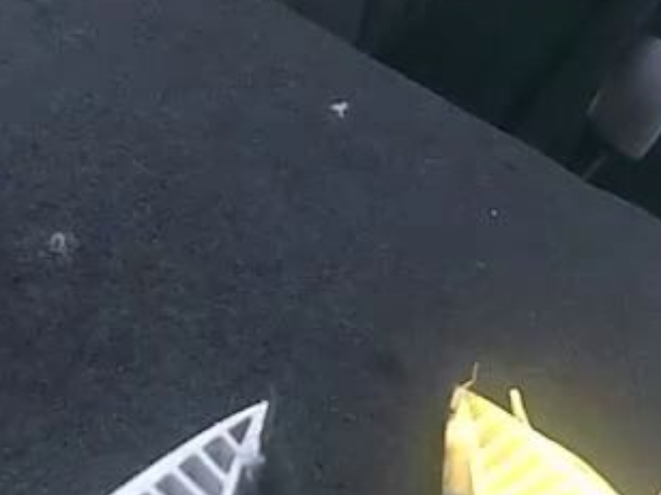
Q1. the depth at the spot at pixel [426, 446]? [inches] Return JSON.
A1. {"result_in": 11.0}

Q2. Could you estimate how far the spot at pixel [438, 401] is from the camera? [inches] Return JSON.
A2. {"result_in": 11.6}

Q3. the spot at pixel [299, 296] or the spot at pixel [569, 305] nearer to camera
Return JSON.
A3. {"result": "spot at pixel [299, 296]"}

Q4. In terms of depth, which comes first from the camera: the spot at pixel [196, 7] or the spot at pixel [365, 256]? Return JSON.
A4. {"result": "spot at pixel [365, 256]"}

Q5. Is the spot at pixel [546, 260] nearer than 30 inches to the camera or not? Return JSON.
A5. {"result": true}

Q6. Let me check the distance from the spot at pixel [546, 260] to the spot at pixel [426, 446]. [inches] Return JSON.
A6. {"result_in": 4.7}

